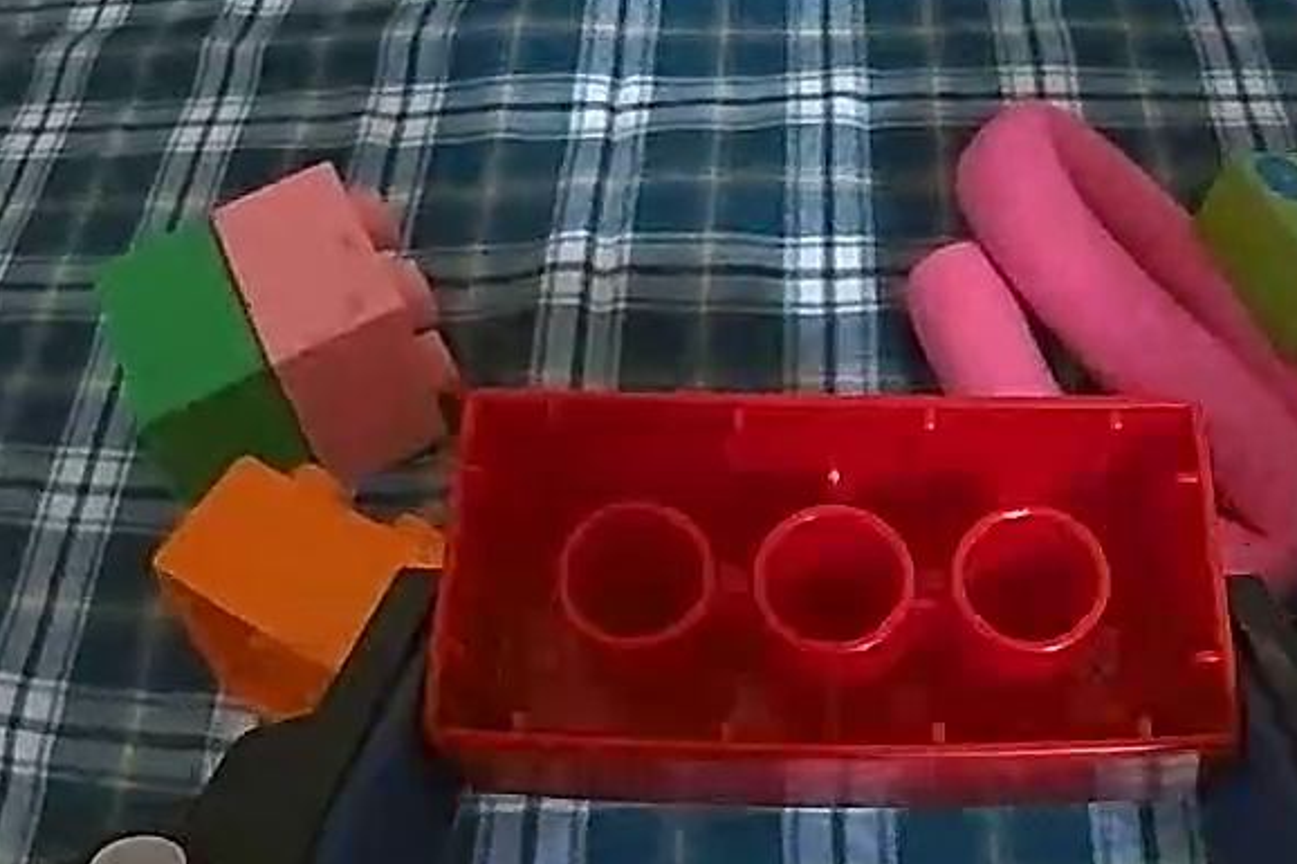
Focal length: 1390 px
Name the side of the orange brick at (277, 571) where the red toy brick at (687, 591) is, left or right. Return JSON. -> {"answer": "right"}
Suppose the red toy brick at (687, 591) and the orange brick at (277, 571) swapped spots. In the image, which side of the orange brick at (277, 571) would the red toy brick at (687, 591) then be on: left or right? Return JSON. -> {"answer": "left"}
